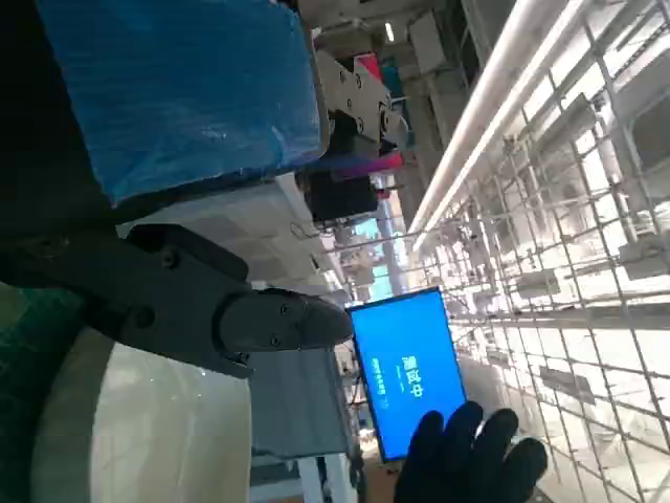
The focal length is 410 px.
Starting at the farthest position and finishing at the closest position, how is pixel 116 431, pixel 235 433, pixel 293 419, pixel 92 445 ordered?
pixel 293 419 → pixel 235 433 → pixel 116 431 → pixel 92 445

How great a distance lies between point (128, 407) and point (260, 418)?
3.428 feet

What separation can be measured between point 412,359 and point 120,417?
1.267 metres

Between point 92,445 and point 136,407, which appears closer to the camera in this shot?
point 92,445

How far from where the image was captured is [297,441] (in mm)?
1250

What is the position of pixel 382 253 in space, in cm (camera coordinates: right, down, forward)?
(66.3, -1.5, 557.3)

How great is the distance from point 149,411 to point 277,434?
1.015 metres

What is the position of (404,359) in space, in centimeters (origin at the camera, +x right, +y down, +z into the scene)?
(25.3, 37.6, 146.2)

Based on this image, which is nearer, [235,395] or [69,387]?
[69,387]

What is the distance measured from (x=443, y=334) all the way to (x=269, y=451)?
2.297ft

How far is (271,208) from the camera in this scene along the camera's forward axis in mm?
1890

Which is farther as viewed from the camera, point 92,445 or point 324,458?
point 324,458

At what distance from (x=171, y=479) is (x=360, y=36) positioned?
562.9 centimetres

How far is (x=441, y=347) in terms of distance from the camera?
1.459 metres

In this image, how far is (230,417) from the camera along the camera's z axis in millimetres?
427

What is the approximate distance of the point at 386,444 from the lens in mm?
1429

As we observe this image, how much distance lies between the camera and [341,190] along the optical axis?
2.306 meters

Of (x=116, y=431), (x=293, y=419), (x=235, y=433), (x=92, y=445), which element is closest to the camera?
(x=92, y=445)

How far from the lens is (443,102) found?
5121mm

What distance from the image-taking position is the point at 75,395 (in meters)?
0.224

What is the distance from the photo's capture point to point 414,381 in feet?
4.760

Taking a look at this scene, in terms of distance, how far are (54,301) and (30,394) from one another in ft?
0.193

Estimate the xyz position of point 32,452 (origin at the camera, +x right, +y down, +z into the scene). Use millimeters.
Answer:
(-160, 105, 216)
